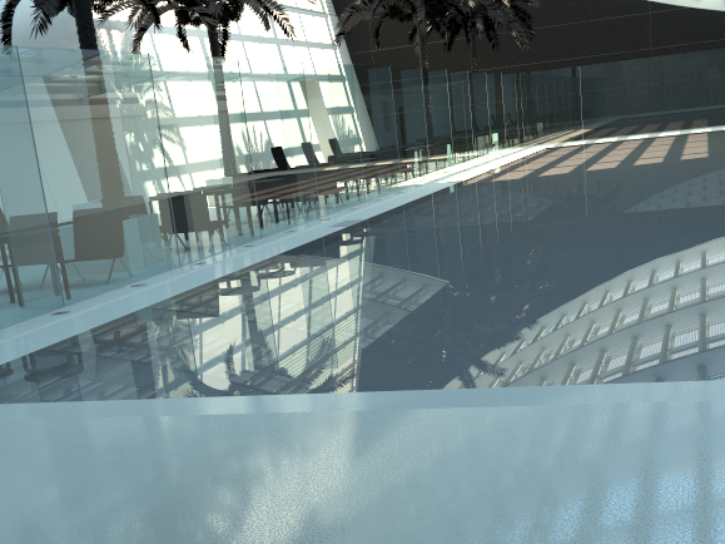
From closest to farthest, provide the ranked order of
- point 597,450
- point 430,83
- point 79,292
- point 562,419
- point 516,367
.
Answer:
1. point 597,450
2. point 562,419
3. point 516,367
4. point 79,292
5. point 430,83

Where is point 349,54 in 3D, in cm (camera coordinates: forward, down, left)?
(4511, -849, 51)

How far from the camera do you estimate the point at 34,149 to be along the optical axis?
11454 millimetres

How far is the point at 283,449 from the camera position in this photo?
542 centimetres

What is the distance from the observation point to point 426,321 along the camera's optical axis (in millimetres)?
8773

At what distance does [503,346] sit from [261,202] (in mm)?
10086

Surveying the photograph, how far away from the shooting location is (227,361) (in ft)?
26.4

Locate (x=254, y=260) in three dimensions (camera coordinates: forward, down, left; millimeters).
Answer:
(14532, -142, 1418)

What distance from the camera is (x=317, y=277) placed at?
39.9 feet

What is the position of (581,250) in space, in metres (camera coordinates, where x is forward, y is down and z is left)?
(12.01, -0.22, -2.37)

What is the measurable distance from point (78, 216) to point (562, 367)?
23.1 ft

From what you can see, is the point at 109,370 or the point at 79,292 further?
the point at 79,292

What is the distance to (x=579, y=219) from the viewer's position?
15.1 meters

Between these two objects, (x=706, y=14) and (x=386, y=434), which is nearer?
(x=386, y=434)

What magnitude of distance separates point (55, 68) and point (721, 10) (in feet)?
110

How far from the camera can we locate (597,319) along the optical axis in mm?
8114

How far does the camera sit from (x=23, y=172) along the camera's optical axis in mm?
11223

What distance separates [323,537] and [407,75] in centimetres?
2273

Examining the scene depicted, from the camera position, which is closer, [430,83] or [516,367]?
[516,367]

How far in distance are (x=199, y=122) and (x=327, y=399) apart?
30.8 feet

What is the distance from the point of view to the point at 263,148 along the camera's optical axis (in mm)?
17410

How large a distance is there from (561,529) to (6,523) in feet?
8.02

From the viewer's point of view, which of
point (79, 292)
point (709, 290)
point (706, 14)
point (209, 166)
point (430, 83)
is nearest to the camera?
point (709, 290)
